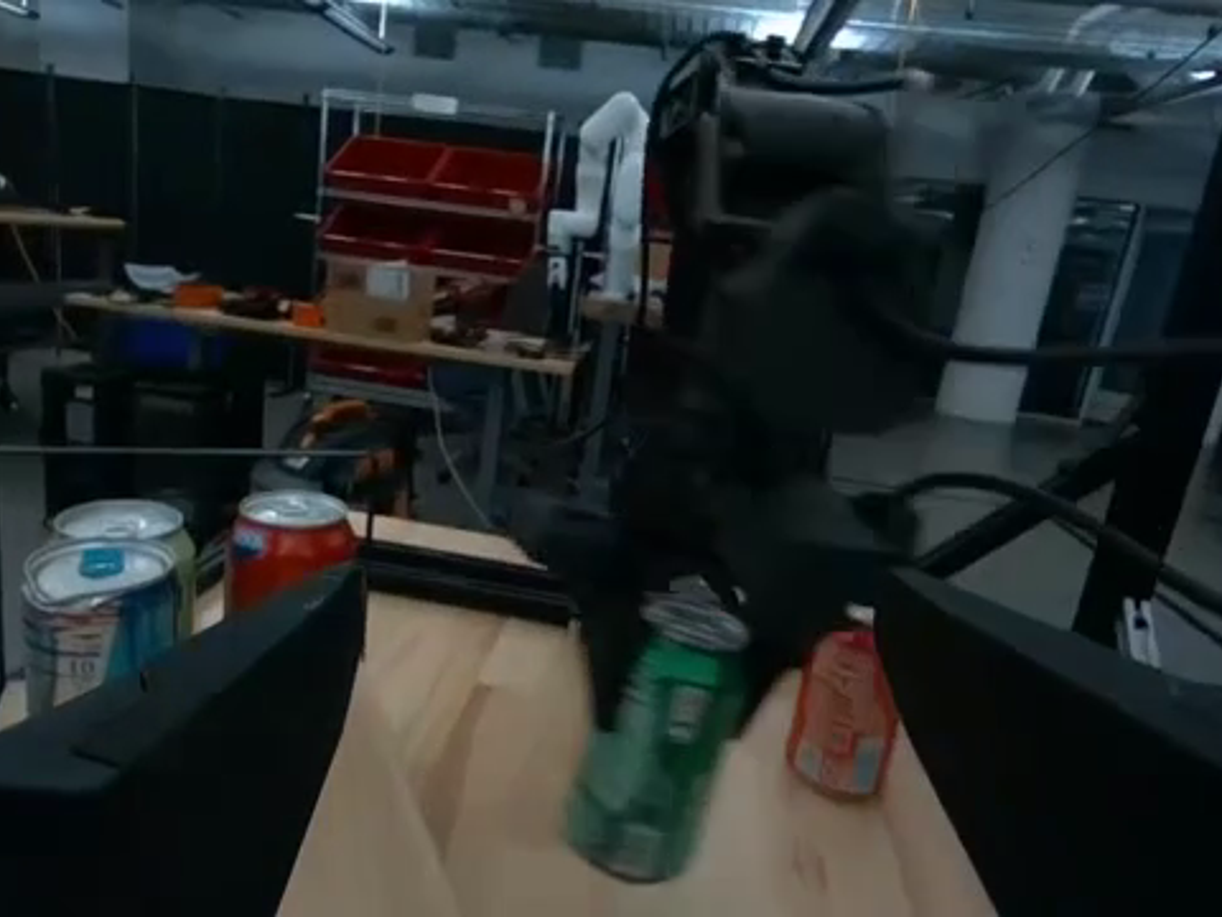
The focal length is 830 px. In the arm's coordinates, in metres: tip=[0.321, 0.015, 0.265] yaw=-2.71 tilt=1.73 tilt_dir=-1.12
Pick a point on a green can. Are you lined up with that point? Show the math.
Green can: pixel (655, 729)
Going straight down, the gripper lands: below the image
Gap right in the image: about 0.053 m
Gap up in the image: about 0.227 m
Image right, in the arm's axes = (cos(yaw), sin(yaw)) = (cos(-2.71), sin(-2.71)) = (-0.908, -0.418)
Image up, in the arm's axes = (-sin(yaw), cos(yaw)) = (0.418, -0.908)
Move = gap right * image right + gap up * image up = 0.053 * (-0.908, -0.418) + 0.227 * (0.418, -0.908) = (0.047, -0.228) m
Goal = tip + move = (0.321, 0.015) + (0.047, -0.228) = (0.368, -0.213) m
Distance to move = sqrt(0.047^2 + (-0.228)^2) = 0.233 m
Lined up (within 0.02 m)? 0.233 >= 0.02, so no
